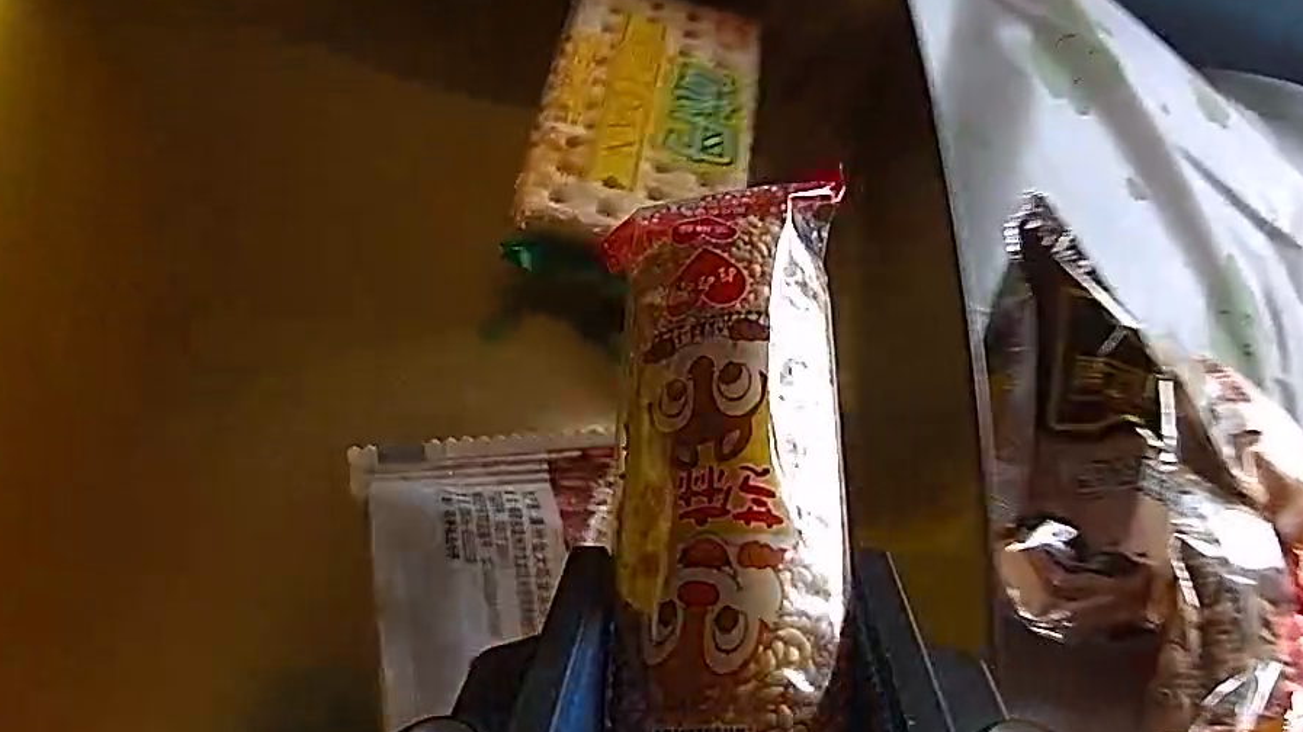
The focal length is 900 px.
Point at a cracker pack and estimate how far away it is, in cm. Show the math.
Location: (639, 106)
Opposite edges: (540, 97), (749, 154)
Apparent size = sqrt((749 - 540)**2 + (154 - 97)**2) = 217 px
True size ~ 4.7 cm
Distance = focal length * true size / apparent size = 900 * 4.7 / 217 = 19.5 cm
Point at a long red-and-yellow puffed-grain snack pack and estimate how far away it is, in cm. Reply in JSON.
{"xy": [731, 481], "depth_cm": 10.4}
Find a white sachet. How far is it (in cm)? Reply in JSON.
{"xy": [456, 556], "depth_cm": 14.0}
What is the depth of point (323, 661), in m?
0.140
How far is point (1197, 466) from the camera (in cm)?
25.2
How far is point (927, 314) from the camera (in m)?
0.180
